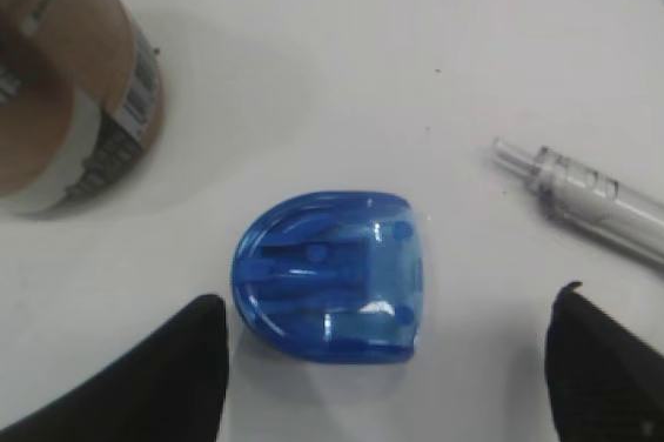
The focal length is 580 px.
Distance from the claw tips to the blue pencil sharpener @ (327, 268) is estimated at 0.7in.
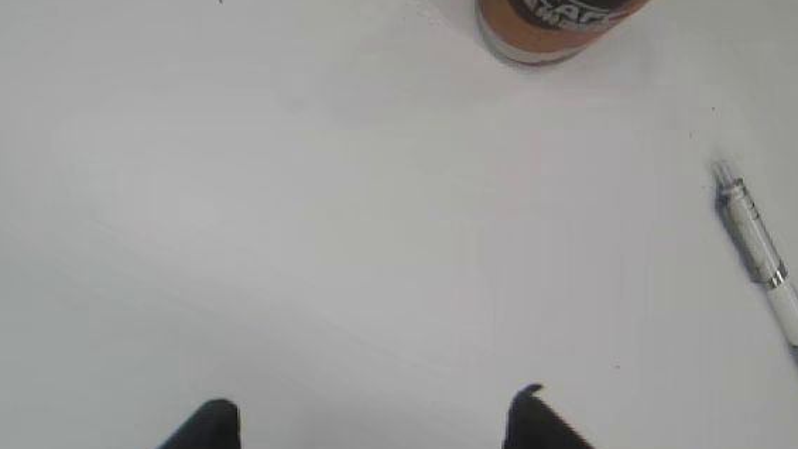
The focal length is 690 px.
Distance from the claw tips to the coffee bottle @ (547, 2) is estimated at 7.9in.
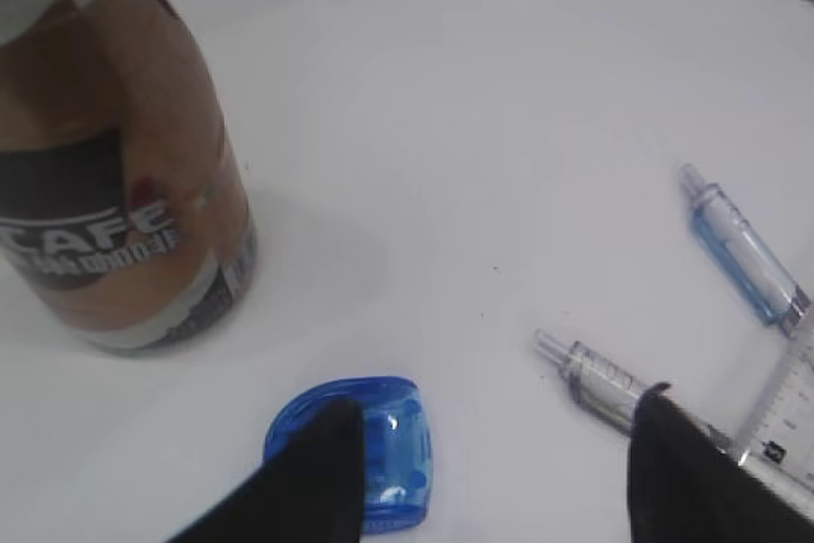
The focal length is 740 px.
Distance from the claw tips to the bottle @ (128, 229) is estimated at 3.7in.
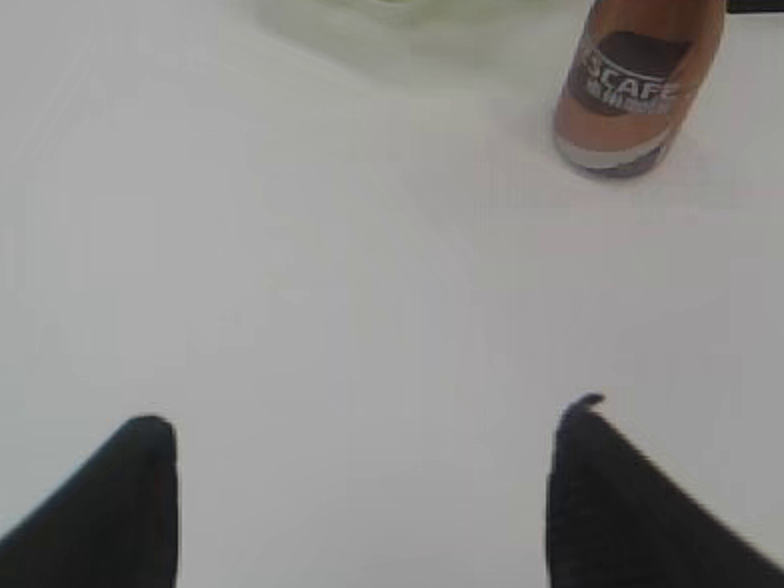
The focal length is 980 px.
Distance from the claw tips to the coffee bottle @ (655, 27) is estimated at 13.0in.
